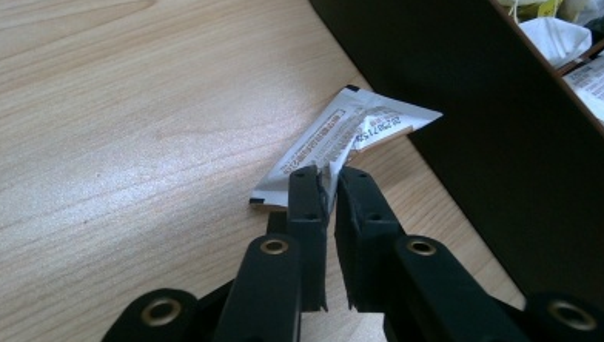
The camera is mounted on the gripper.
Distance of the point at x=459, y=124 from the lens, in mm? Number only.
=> 122
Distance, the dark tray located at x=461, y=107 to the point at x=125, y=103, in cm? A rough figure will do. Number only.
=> 12
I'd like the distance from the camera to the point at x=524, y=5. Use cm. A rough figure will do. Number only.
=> 13
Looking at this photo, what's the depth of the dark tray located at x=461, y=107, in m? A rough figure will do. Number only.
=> 0.12
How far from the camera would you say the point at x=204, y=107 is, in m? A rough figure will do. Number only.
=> 0.13
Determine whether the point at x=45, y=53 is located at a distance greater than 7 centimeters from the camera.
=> yes
